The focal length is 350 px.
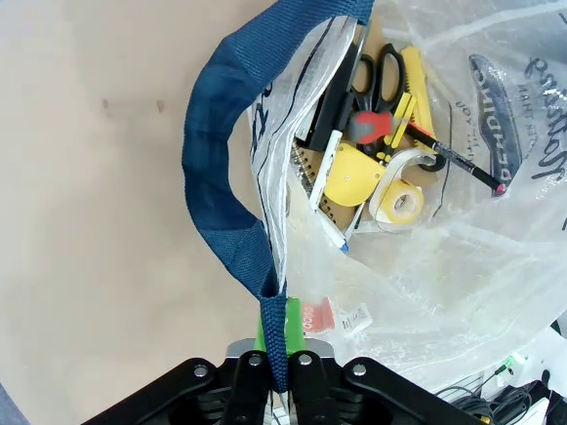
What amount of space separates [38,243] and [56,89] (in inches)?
6.67

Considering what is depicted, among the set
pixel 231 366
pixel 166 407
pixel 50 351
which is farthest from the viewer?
pixel 50 351

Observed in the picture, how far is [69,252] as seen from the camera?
1.118 ft

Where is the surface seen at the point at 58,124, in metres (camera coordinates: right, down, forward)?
(-0.235, -0.092, 0.309)

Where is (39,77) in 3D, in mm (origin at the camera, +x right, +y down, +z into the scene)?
(-258, -143, 292)

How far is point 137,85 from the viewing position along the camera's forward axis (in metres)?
0.319

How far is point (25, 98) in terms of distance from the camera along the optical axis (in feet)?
0.964

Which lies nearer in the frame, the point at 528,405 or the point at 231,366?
the point at 231,366

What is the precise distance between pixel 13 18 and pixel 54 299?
331 millimetres

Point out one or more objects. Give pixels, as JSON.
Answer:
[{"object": "blue handle", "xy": [215, 170]}]

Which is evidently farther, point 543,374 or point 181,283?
point 543,374

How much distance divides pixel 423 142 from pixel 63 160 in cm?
38.0

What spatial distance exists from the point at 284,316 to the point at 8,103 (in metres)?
0.377

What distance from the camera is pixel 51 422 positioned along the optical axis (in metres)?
0.382

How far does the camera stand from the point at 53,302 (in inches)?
13.68

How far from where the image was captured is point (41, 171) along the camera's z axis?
12.40 inches

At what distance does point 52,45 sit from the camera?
0.944ft

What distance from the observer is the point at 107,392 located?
0.389 meters
